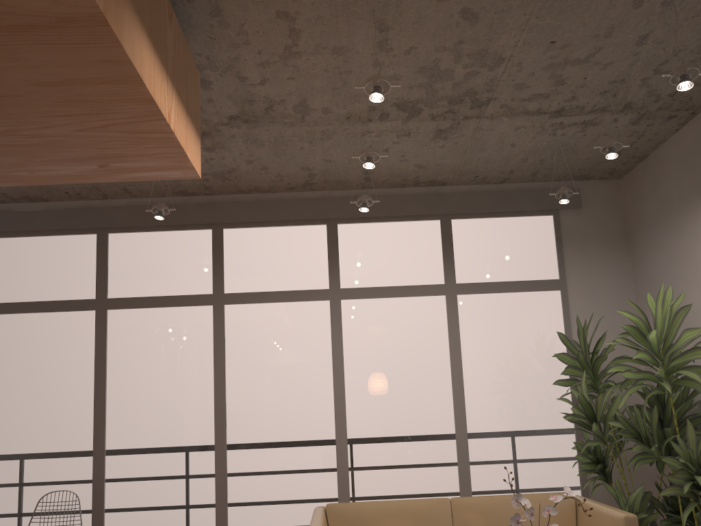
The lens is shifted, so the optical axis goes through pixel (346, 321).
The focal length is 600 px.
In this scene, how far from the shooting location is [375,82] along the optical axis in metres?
2.96

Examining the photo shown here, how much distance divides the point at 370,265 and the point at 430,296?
0.59 meters

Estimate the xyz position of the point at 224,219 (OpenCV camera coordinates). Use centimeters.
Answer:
(-107, -91, 535)

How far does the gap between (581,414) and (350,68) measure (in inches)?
116

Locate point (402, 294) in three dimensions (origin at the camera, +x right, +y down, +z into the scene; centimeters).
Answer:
(49, -24, 530)

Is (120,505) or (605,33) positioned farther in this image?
(120,505)

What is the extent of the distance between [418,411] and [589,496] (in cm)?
158

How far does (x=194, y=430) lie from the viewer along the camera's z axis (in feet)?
16.8

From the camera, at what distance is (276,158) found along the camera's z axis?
4.73m

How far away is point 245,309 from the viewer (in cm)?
528

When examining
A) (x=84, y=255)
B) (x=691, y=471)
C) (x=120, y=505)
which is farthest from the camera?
(x=84, y=255)

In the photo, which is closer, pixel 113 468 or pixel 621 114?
pixel 621 114

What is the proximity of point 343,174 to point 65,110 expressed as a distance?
9.77 ft

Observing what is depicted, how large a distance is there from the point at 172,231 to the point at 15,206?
4.71 feet

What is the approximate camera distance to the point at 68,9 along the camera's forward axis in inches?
70.5

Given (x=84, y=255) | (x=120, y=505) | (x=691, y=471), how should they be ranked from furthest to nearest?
(x=84, y=255) > (x=120, y=505) > (x=691, y=471)

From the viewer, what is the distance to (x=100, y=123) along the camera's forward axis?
8.13 feet

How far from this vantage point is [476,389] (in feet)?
17.0

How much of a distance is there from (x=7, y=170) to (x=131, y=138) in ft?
2.42

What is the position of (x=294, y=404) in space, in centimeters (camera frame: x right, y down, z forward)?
(-44, 71, 516)

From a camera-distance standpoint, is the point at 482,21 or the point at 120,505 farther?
the point at 120,505

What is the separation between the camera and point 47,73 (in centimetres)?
211

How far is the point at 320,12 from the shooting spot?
3039 millimetres
